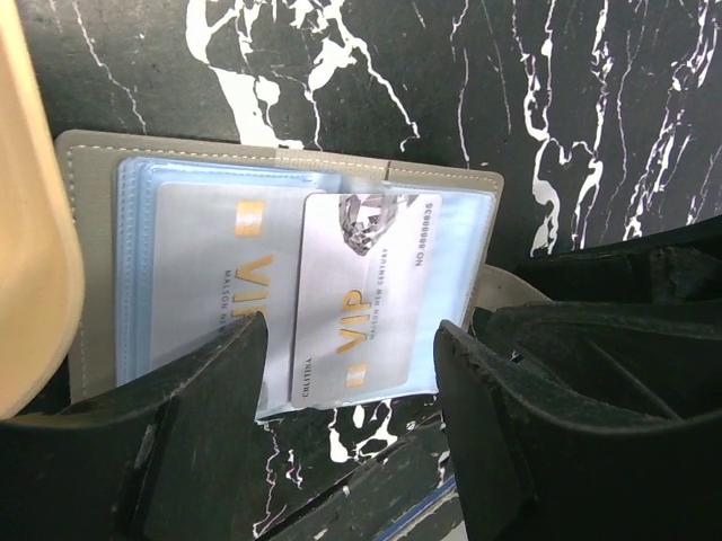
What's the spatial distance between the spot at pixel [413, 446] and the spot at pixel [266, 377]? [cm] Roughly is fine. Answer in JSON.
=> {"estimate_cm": 13}
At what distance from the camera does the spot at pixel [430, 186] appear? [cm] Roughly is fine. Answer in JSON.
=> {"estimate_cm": 18}
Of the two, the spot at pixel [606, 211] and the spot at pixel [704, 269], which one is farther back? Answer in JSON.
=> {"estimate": "spot at pixel [606, 211]"}
